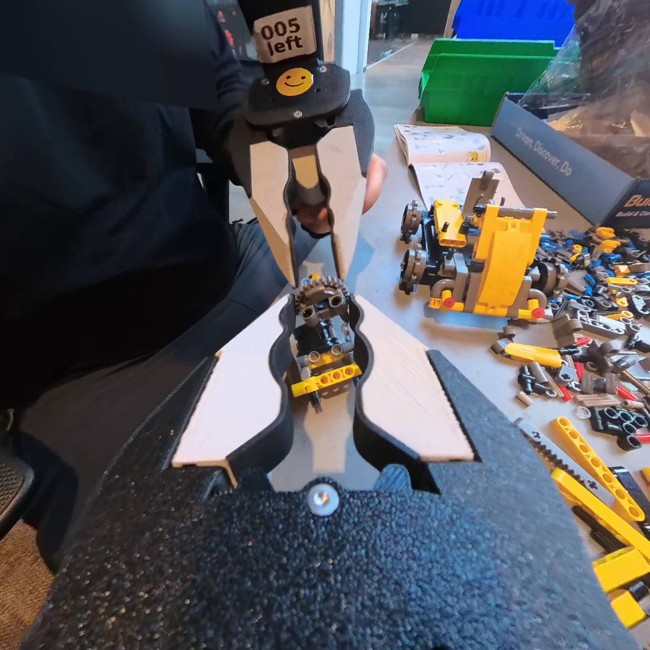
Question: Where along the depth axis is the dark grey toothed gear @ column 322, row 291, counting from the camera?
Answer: about 133mm

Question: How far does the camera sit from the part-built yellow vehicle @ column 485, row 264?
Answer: about 202mm

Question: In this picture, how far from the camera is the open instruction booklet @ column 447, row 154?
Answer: about 426mm

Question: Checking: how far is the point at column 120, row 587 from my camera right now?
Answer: about 41mm

